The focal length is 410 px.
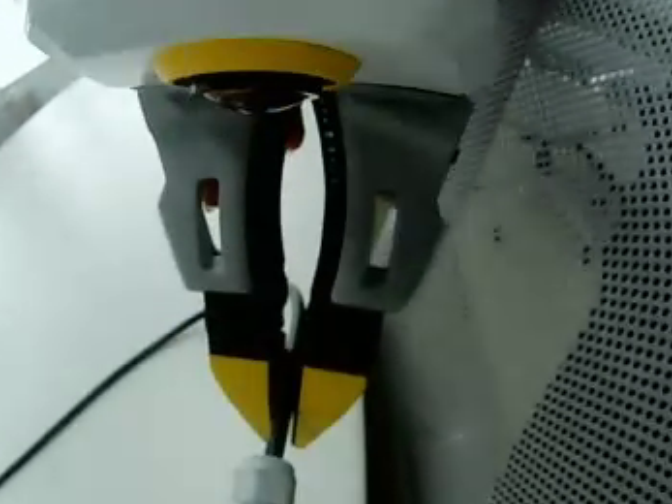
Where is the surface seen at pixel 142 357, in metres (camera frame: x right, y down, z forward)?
(-0.143, 0.076, 0.272)

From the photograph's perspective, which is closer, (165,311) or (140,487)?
(140,487)

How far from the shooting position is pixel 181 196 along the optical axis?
108mm

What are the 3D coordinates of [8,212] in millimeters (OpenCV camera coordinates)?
(-588, -108, 582)

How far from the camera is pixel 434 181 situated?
98 millimetres

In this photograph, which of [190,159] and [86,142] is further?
[86,142]

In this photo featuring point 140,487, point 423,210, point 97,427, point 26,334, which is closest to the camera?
point 423,210

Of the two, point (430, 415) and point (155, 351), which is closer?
point (430, 415)

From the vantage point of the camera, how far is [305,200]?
38.4 cm

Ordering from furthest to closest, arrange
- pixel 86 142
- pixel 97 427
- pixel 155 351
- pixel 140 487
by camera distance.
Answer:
1. pixel 86 142
2. pixel 155 351
3. pixel 97 427
4. pixel 140 487

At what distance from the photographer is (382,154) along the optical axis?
97mm

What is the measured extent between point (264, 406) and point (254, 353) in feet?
0.067

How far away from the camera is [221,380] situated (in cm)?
12.5

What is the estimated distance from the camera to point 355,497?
0.183 m

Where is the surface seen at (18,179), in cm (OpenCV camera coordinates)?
(-68.5, -20.5, 70.9)

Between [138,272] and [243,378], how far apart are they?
27.5 cm

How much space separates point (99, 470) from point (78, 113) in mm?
1137

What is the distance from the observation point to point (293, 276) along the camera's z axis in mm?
311

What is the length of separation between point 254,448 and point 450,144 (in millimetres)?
194

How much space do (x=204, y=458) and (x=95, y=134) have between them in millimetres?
786

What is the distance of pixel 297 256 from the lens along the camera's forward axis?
326 millimetres

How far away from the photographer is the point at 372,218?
10.3 centimetres

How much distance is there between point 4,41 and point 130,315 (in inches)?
108.57
